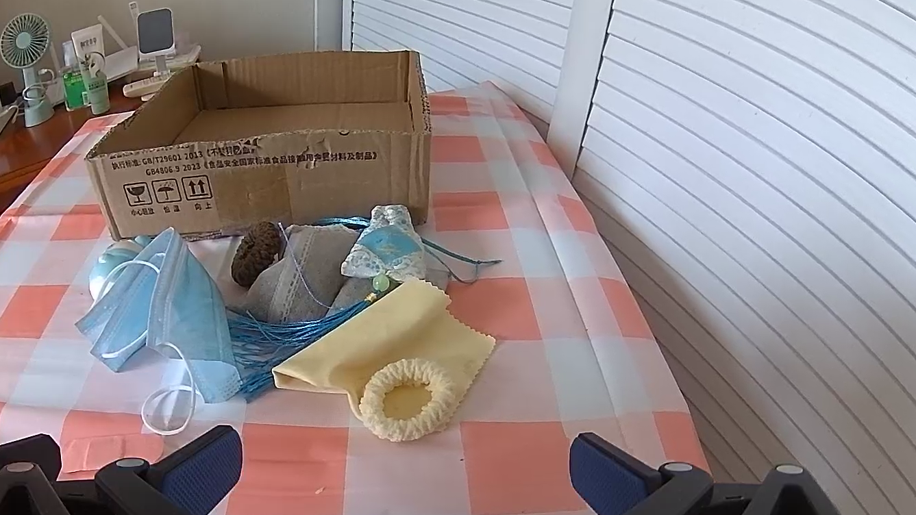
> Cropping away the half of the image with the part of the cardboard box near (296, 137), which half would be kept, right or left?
Right
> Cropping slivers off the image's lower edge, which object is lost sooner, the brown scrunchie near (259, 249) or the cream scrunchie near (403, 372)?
The cream scrunchie
